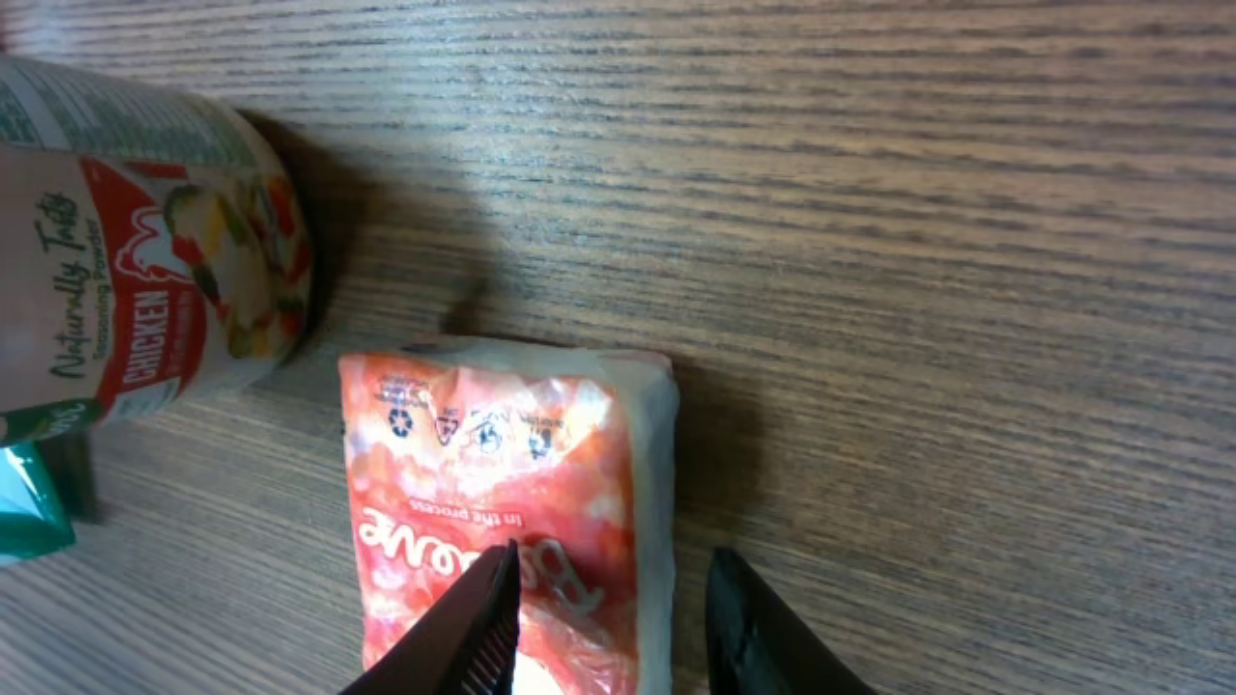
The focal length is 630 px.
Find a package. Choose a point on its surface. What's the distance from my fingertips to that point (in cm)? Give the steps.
Where the fingertips would meet: pixel (610, 575), depth ~ 9.5 cm
Package: pixel (157, 253), depth ~ 10.4 cm
Ahead = object depth - fingertip depth = 10.4 - 9.5 = 0.9 cm
Right of the fingertips ~ -7.6 cm
Down from the fingertips ~ -5.0 cm
Distance = sqrt(ahead**2 + right**2 + down**2) = sqrt(0.9**2 + (-7.6)**2 + (-5.0)**2) = 9.1 cm
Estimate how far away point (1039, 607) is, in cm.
9.3
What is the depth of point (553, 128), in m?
0.11
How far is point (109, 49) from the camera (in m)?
0.15
